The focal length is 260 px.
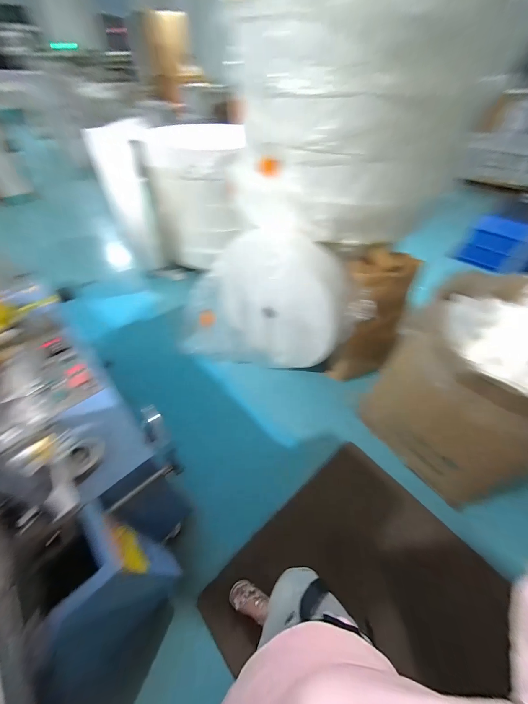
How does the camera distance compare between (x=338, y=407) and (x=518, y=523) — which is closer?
(x=518, y=523)

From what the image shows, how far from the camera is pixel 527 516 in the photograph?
39.96 inches

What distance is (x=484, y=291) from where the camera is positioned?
1.16 meters

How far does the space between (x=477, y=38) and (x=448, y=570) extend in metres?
2.24

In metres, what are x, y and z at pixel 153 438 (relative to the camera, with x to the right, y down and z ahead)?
(-0.331, 0.258, 0.772)

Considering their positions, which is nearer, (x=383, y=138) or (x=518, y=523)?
(x=518, y=523)

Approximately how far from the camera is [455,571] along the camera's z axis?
1.16 meters

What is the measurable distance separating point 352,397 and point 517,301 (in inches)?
37.16

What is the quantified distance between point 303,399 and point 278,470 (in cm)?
50.1

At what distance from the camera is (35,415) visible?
0.66 meters

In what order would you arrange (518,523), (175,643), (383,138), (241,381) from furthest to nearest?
(241,381) → (383,138) → (518,523) → (175,643)

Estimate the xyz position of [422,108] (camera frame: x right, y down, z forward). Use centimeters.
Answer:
(71.6, -109.8, 116.6)

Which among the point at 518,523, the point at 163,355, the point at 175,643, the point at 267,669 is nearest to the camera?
the point at 267,669

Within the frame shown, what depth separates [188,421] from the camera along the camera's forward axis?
1.69 m

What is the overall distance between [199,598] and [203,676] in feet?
0.68

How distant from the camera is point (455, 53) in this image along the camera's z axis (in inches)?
41.01

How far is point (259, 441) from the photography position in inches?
70.91

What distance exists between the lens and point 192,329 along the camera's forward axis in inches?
65.31

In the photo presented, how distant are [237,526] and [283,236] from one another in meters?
1.76

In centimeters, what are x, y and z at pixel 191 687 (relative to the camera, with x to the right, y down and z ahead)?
(-24.8, 115.1, 88.6)

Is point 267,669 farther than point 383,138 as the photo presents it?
No

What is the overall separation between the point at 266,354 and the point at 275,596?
4.226ft

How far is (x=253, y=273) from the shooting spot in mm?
1581
